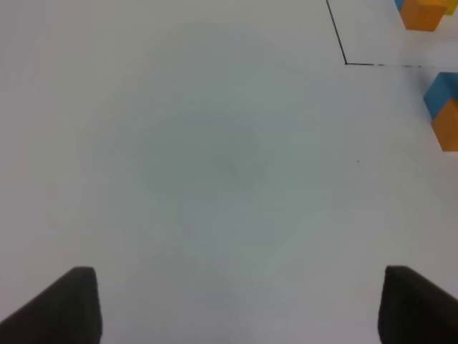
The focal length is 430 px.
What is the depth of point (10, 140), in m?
0.406
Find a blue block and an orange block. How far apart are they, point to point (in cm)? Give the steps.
Blue block: pixel (442, 89), depth ≈ 47.6 cm
Orange block: pixel (420, 14), depth ≈ 54.9 cm
Gap across the image ≈ 10.9 cm
Depth gap = 54.9 - 47.6 = 7.3 cm
Distance = √(gap across the image² + depth gap²) = √(10.9² + 7.3²) = 13.1 cm
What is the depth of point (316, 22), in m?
0.553
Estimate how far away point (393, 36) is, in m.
0.553
